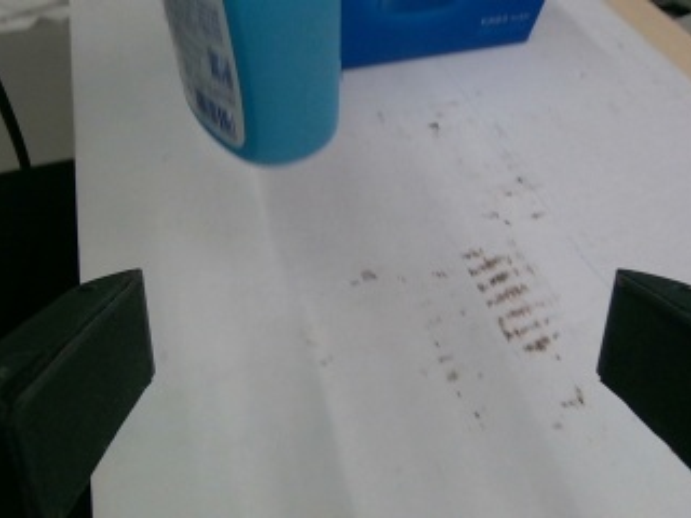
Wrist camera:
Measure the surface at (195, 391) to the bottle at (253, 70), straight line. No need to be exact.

6 in

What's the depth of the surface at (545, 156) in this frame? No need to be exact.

Estimated at 14 in.

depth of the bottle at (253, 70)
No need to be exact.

About 6 in.

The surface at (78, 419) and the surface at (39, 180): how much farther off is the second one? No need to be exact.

It's 16 in farther away.

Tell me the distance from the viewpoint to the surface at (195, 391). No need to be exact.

Maybe 9 in.

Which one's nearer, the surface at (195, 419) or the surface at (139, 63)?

The surface at (195, 419) is closer to the camera.

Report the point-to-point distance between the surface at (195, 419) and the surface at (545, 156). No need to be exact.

Approximately 12 in.

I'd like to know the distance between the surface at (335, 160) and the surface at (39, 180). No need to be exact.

roughly 13 in

